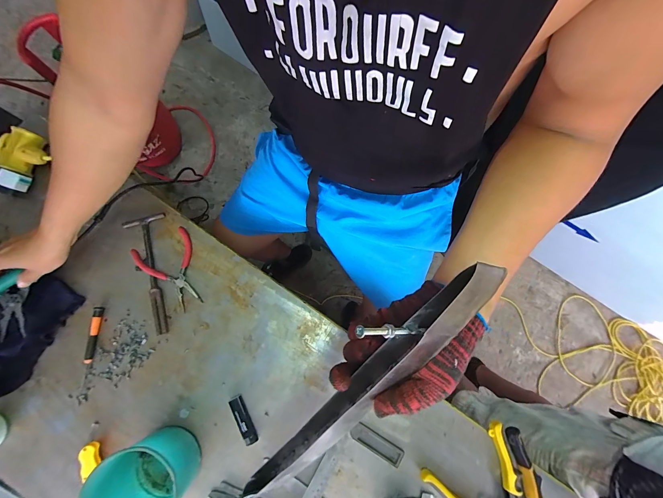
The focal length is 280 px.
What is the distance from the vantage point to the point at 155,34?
26.8cm

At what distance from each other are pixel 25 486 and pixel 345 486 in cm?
51.7

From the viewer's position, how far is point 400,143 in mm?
340

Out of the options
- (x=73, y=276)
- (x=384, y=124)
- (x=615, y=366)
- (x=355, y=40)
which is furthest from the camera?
(x=615, y=366)

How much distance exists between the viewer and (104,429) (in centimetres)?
48.0

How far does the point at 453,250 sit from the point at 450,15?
0.203 meters

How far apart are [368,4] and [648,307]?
1563 millimetres

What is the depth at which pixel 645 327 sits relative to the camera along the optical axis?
3.968 feet

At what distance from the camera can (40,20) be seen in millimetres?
860

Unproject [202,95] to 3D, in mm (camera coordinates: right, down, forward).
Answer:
(-658, -783, 1441)

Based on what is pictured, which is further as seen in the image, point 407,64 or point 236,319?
point 236,319

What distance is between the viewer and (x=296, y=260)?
1263mm

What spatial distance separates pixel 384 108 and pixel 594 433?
670 mm

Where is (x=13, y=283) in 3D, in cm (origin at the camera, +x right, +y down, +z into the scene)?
(-54.6, 6.0, 48.3)

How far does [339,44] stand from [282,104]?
0.177 meters

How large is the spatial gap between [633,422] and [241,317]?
718mm

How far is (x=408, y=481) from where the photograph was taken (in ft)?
1.565

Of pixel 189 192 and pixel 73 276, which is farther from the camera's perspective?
pixel 189 192

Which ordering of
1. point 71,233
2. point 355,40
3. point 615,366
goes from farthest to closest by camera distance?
point 615,366 → point 71,233 → point 355,40

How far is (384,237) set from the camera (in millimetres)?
508

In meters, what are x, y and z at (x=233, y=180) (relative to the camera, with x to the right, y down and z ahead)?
(-0.479, -0.338, 1.382)

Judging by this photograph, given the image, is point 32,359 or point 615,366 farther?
point 615,366

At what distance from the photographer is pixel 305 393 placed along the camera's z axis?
499mm
